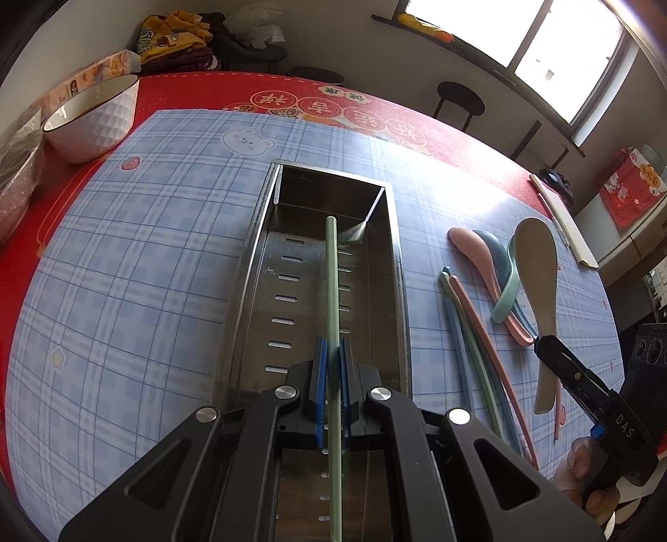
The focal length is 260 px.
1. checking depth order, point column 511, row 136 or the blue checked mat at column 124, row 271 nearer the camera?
blue checked mat at column 124, row 271
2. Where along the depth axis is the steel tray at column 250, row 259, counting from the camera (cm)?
13.1
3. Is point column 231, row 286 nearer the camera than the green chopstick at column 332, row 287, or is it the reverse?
green chopstick at column 332, row 287
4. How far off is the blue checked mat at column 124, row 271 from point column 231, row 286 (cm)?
8.8
